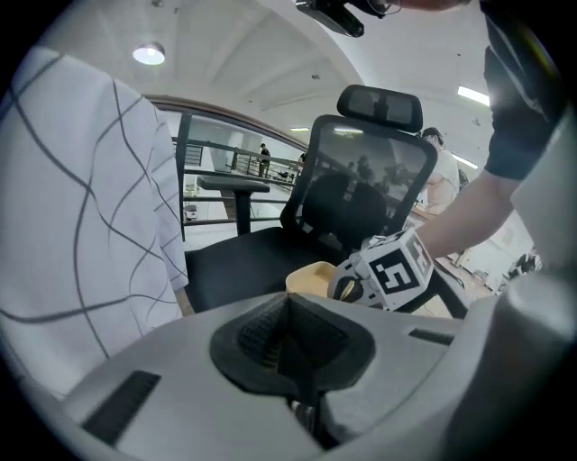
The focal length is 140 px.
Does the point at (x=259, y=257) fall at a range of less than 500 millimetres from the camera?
Yes.
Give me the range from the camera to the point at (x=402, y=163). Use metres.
Somewhere near 0.382 metres.
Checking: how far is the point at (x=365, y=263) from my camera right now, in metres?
Roughly 0.168 metres.
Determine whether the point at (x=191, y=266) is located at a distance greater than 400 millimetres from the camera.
No.
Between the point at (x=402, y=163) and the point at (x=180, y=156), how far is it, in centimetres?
Around 107.3 centimetres, point to point.
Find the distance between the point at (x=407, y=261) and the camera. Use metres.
Somewhere near 0.120 metres.
